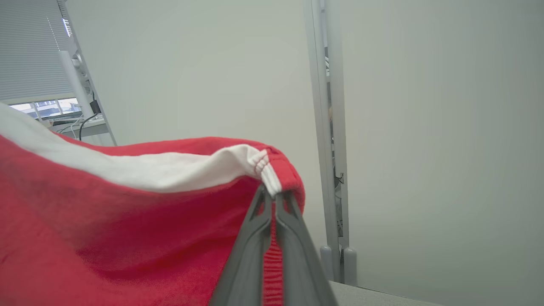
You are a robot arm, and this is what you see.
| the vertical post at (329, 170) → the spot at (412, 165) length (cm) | 19.9 |
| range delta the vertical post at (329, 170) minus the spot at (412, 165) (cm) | 10.4 |
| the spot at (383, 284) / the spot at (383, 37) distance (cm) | 63.8 |
